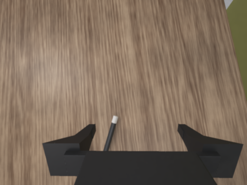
> Horizontally speaking, is the pen located at (x=111, y=133) right of the tool tip? Reply YES or NO.
NO
> vertical offset of the pen located at (x=111, y=133) from the tool axis in the gripper's own frame? Use a full sentence.
The up/down move of the end effector in its own frame that lines it up with the pen located at (x=111, y=133) is 62 mm down.
> What is the projected distance from the fingertips to the pen located at (x=111, y=133) along the approach direction? Use a full sentence.
The gripper's remaining advance to be level with the pen located at (x=111, y=133) is 75 mm.
